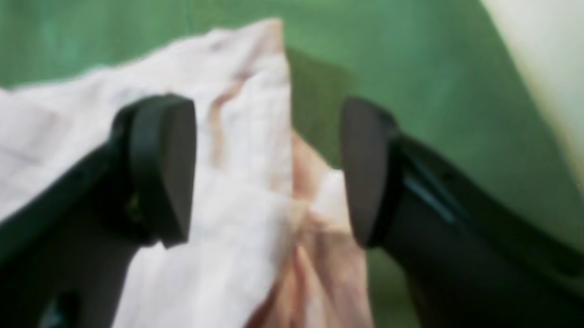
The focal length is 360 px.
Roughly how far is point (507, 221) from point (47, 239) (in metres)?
0.081

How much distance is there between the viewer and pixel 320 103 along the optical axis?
190 mm

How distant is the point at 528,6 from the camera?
212 mm

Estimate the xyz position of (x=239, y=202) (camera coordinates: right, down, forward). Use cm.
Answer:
(-2.2, 1.5, 14.5)

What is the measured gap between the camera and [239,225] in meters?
0.142

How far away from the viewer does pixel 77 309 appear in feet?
0.223

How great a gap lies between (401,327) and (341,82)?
0.398ft

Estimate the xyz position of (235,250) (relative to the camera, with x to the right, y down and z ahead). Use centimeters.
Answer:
(-2.2, 3.3, 13.9)

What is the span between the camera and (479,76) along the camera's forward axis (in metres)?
0.195

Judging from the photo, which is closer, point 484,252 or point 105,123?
point 484,252

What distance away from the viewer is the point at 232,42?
16.4 centimetres

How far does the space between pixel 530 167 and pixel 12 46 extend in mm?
288

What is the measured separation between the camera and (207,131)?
15.4 centimetres

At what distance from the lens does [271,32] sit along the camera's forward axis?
0.164 metres

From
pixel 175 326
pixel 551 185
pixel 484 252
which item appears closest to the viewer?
pixel 484 252

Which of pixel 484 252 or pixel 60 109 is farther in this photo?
pixel 60 109

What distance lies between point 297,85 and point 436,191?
130 mm

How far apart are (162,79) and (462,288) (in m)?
0.145

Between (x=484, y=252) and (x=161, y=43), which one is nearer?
(x=484, y=252)

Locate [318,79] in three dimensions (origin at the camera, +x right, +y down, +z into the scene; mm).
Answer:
(14, -46, 194)

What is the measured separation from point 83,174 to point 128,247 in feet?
0.071

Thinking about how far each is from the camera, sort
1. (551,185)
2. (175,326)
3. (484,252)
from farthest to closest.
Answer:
(551,185) → (175,326) → (484,252)

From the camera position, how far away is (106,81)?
6.47 inches
